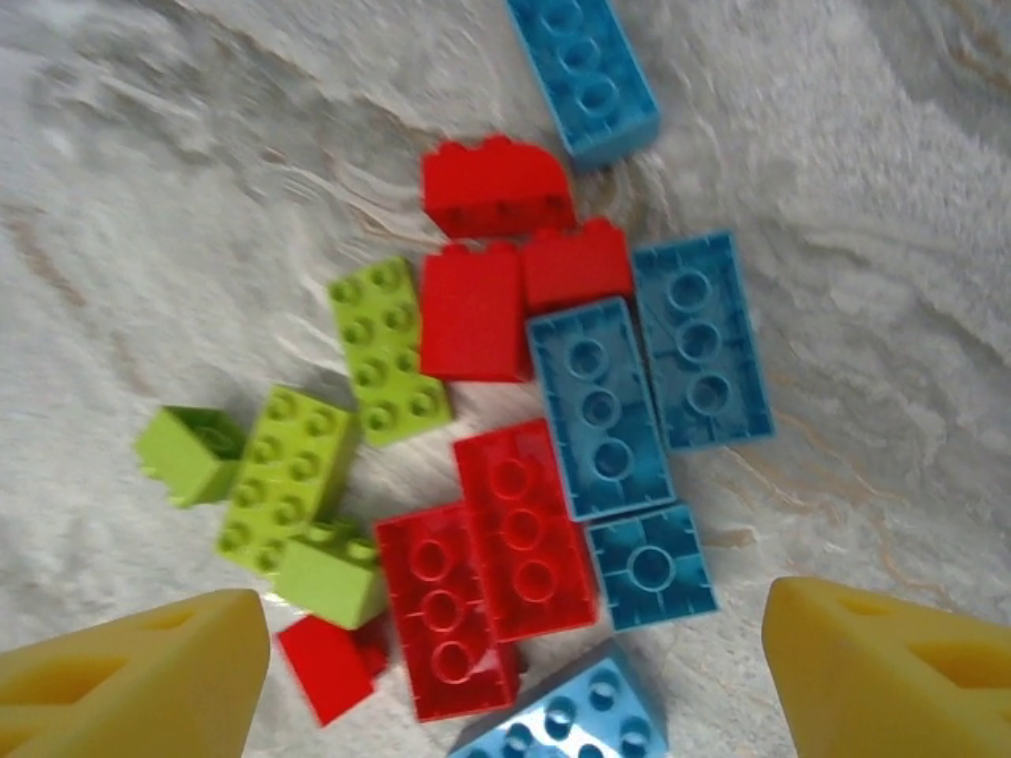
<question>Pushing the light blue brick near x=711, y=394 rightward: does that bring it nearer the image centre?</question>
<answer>no</answer>
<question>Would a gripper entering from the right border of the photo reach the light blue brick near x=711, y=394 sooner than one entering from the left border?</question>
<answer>yes</answer>
